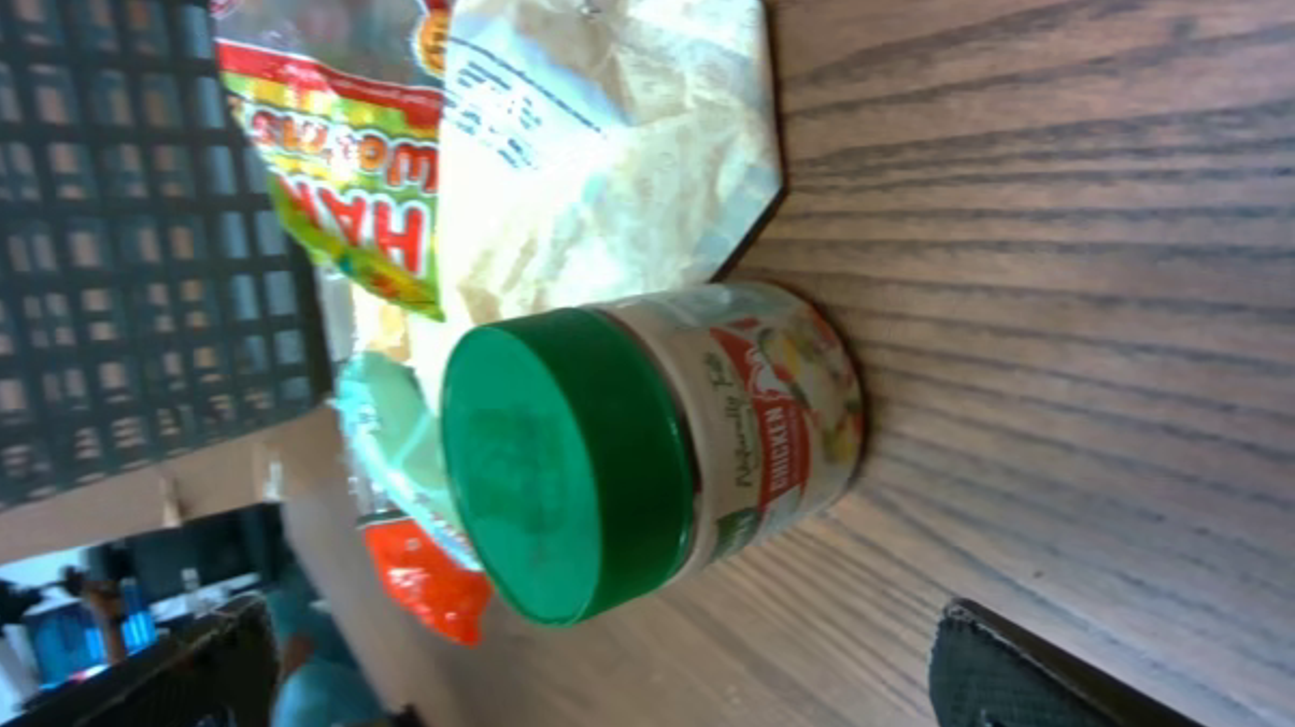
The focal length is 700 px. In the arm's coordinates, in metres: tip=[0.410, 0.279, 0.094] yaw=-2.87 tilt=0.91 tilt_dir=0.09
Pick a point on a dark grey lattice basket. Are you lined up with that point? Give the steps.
Dark grey lattice basket: pixel (121, 336)
Where the gripper would land if lowered vertically: (961, 457)
Gap right in the picture ≈ -0.377 m
Gap up in the picture ≈ -0.022 m (measured parallel to the ground, though from here the point appears above the landing spot)
Picture right, in the arm's axes = (cos(yaw), sin(yaw)) = (cos(-2.87), sin(-2.87)) = (-0.963, -0.268)
Picture up, in the arm's axes = (-sin(yaw), cos(yaw)) = (0.268, -0.963)
Move = gap right * picture right + gap up * picture up = -0.377 * (-0.963, -0.268) + (-0.022) * (0.268, -0.963) = (0.357, 0.122) m
Target = tip + move = (0.410, 0.279) + (0.357, 0.122) = (0.767, 0.401) m
Length of the move = sqrt(0.357^2 + 0.122^2) = 0.377 m
Lined up (within 0.02 m)? 0.377 >= 0.02, so no
